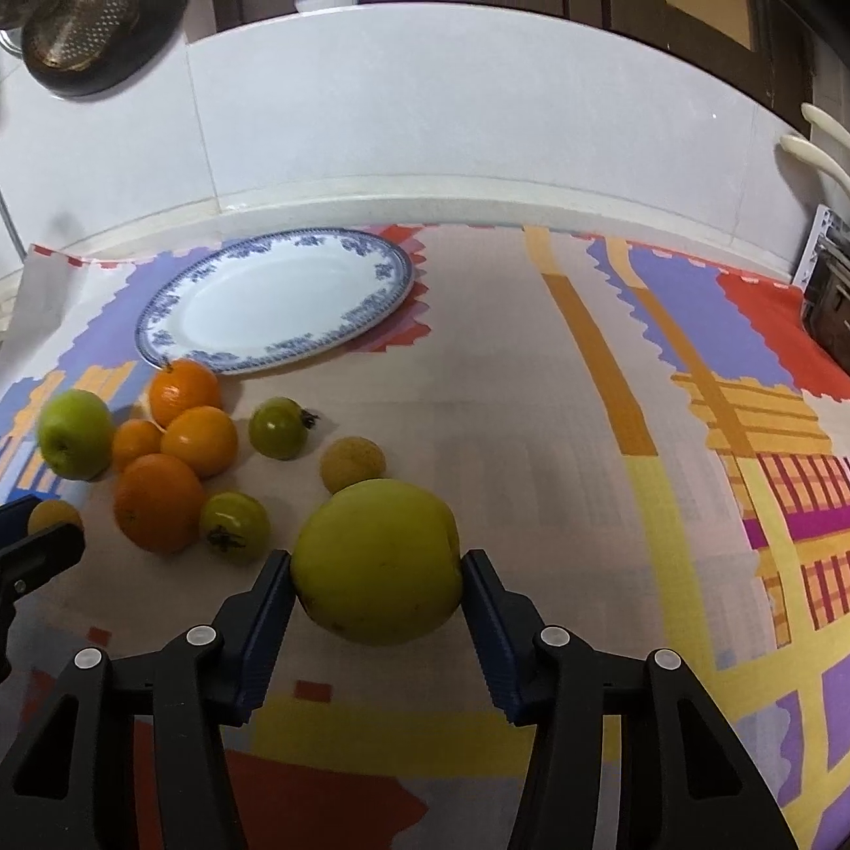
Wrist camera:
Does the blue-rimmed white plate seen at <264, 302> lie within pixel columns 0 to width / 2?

yes

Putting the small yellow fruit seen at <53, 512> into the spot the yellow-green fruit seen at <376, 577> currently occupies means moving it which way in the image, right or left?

right

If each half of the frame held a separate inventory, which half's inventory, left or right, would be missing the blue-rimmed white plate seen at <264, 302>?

right

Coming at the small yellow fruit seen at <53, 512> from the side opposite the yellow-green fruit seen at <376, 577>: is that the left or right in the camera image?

left

